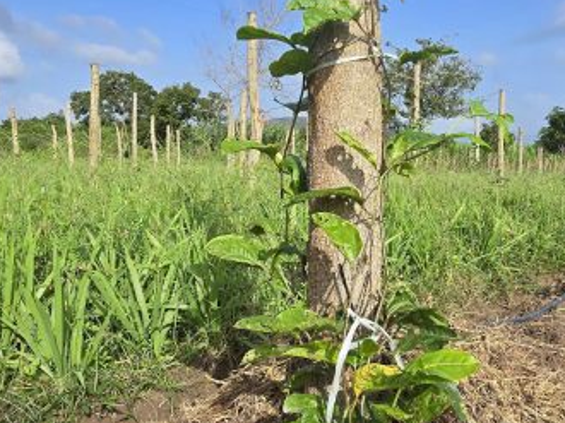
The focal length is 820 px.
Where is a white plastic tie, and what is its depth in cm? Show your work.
Position in the image: (348, 350)
Endpoints: (324, 418), (375, 321)
Span in pixels = sqrt((375 - 324)^2 + (418 - 321)^2) = 110 px
True span: about 21.7 cm
Depth = focal length * true span / span in pixels = 820 * 21.7 / 110 = 161.8 cm
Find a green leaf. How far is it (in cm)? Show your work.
Position in the image: (286, 322)
Endpoints: (235, 326), (331, 321)
Span in pixels = sqrt((331 - 235)^2 + (326 - 321)^2) = 96 px
True span: about 19.1 cm
Depth = focal length * true span / span in pixels = 820 * 19.1 / 96 = 163.1 cm
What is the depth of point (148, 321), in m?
2.218
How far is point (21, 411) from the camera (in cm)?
194.5
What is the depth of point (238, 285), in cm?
239.5
